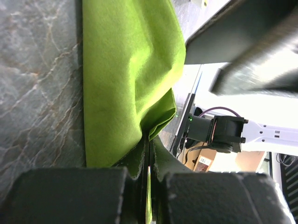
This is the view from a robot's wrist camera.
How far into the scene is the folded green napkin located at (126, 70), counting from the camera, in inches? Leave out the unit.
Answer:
2.8
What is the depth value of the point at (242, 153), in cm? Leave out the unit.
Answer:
113.9
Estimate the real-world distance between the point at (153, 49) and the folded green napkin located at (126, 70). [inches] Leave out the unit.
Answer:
1.0
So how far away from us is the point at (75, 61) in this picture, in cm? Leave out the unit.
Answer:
6.4
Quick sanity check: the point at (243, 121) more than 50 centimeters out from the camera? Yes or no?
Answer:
No.
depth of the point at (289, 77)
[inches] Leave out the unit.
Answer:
3.4
